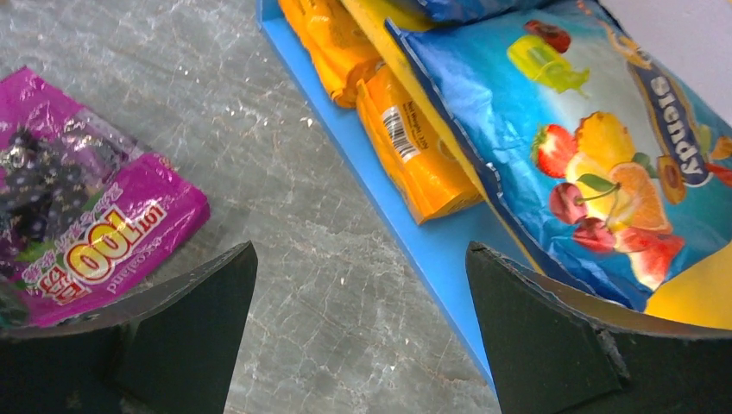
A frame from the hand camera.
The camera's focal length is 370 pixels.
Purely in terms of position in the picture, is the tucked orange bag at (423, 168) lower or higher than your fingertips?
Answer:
higher
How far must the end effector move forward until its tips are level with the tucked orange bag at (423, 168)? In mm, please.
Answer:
127 mm
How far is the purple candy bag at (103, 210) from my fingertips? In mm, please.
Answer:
184 mm
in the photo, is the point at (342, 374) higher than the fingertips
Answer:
no
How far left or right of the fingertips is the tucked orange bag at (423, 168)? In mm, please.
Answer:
48 mm right
